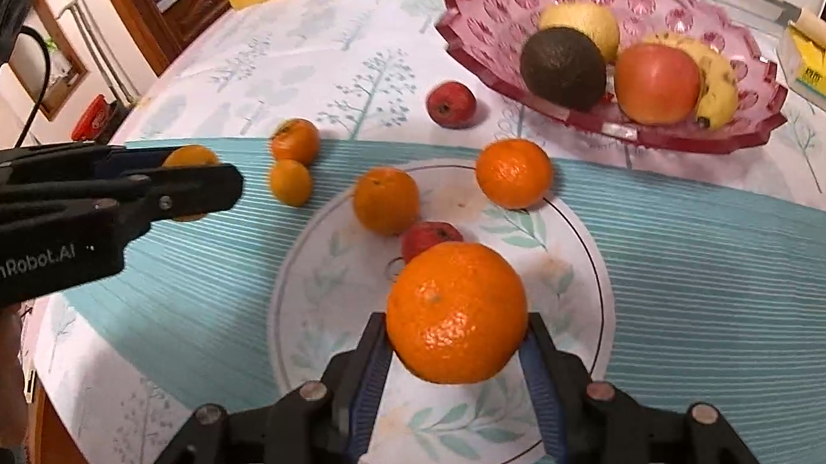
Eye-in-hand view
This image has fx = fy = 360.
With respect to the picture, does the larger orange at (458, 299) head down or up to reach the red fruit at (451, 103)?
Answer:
Up
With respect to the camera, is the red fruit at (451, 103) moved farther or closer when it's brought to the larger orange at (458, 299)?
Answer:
Closer
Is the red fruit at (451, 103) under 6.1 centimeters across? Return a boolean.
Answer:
True
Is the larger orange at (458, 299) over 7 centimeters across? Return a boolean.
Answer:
False
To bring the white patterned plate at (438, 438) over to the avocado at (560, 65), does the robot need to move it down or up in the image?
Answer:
Up
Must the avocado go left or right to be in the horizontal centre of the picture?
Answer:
Left
